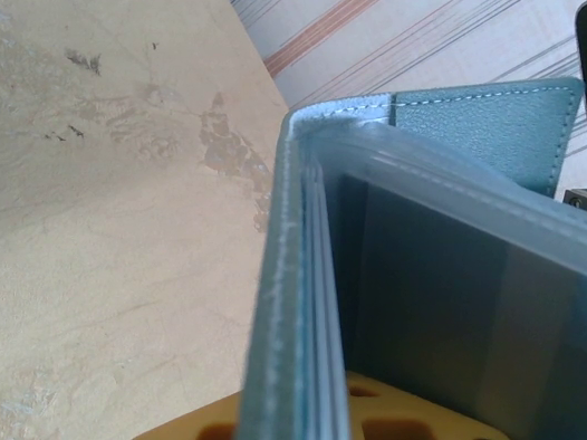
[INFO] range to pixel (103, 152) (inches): 14
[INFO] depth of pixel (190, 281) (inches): 14
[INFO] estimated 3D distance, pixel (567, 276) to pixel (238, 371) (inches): 13
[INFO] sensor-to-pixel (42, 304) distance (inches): 10
